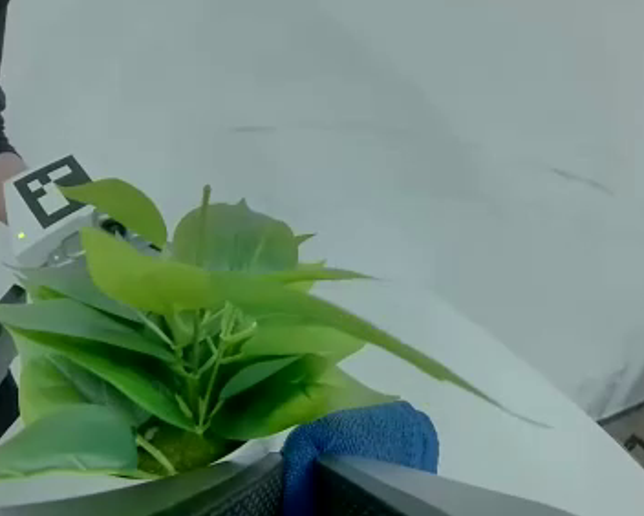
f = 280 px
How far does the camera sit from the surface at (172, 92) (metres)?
I'd estimate 0.463 m.
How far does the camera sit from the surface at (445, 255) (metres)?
I'd estimate 0.595 m.
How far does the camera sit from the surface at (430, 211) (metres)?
I'd estimate 0.571 m.
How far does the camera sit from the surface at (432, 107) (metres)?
I'd estimate 0.529 m.
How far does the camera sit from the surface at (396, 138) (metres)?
I'd estimate 0.532 m.
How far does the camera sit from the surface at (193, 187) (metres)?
I'd estimate 0.501 m.
